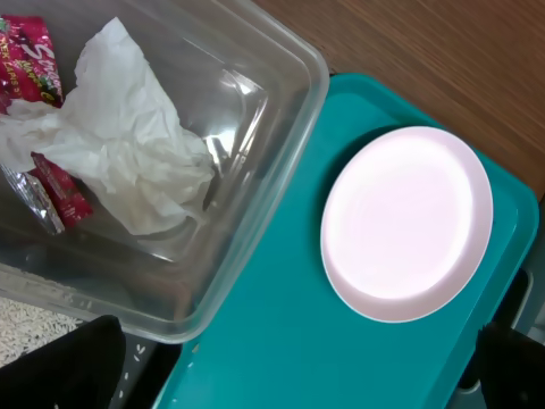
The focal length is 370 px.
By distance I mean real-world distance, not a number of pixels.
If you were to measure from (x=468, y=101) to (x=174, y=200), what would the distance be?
0.965 ft

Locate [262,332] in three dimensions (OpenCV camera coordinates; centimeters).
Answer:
(-0.8, 11.7, 33.9)

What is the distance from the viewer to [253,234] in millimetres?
213

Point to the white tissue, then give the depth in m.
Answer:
(109, 135), 0.249 m

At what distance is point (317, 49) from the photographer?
30.7cm

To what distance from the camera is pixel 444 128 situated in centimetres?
34.2

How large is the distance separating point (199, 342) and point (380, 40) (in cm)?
30.9

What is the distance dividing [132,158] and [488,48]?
34.3 centimetres

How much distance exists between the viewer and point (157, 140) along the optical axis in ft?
0.866

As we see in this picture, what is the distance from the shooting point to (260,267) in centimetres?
32.8

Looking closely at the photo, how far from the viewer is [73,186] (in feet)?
0.809

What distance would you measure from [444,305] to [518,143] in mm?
192

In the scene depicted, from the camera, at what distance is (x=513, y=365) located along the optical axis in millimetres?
75

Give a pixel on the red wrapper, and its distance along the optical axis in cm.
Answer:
(7, 57), 23.8 cm

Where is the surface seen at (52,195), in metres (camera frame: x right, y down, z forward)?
(-0.138, -0.005, 0.243)

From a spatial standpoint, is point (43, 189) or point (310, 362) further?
point (310, 362)

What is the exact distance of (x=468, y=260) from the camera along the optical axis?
363mm

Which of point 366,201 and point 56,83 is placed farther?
point 366,201

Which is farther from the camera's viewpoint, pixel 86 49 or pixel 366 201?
pixel 366 201
